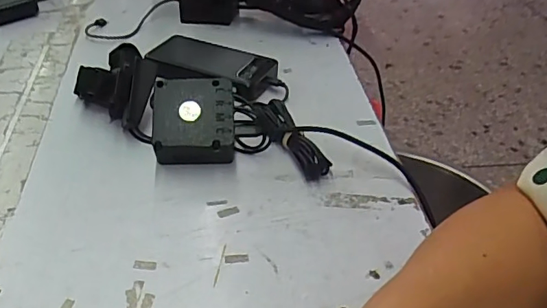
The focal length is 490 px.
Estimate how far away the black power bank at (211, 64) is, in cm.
60.0
